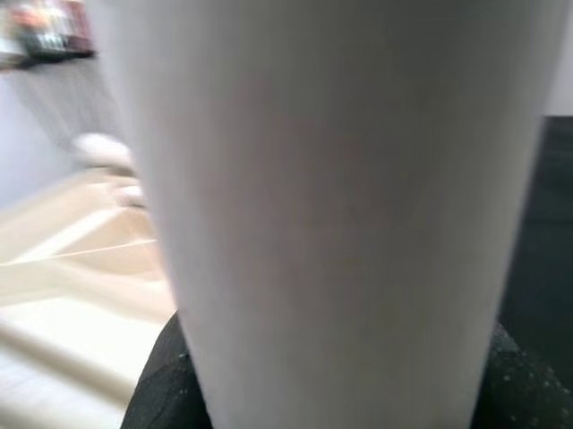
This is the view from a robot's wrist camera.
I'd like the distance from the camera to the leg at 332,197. Roughly 1.8 inches from the viewpoint.
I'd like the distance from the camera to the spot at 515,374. Roughly 2.4 inches from the viewpoint.
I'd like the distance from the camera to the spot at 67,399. Roughly 8.0 inches from the viewpoint.
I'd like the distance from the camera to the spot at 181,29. Roughly 1.6 inches from the viewpoint.
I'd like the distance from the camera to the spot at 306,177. Roughly 1.8 inches from the viewpoint.
